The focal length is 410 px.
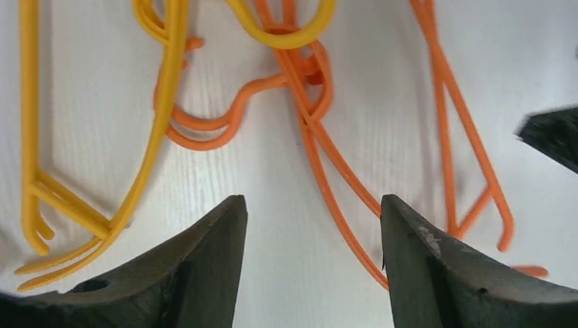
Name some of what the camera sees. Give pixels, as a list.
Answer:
- yellow hanger [286,39]
- orange hangers [312,83]

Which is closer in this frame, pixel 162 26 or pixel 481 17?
pixel 162 26

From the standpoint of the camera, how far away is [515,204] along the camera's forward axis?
1.028 ft

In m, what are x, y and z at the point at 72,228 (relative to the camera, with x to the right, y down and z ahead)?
(-0.148, 0.044, 0.294)

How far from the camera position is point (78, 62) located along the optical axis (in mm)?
270

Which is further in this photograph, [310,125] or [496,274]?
[310,125]

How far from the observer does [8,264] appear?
29.7 centimetres

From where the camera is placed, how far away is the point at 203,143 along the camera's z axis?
276mm

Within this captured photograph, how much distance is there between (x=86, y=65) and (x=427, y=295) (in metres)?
0.261

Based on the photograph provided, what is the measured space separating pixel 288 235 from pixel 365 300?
3.28 inches

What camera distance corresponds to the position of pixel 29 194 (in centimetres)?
26.7

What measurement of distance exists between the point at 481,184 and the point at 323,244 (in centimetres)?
12.9

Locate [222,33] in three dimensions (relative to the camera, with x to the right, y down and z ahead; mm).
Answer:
(-43, -85, 272)

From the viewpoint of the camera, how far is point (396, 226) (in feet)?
0.382

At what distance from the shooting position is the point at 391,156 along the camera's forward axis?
298 millimetres

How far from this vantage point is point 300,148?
29.3 centimetres

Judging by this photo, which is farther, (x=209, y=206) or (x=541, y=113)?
(x=209, y=206)

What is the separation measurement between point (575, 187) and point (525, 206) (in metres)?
0.044
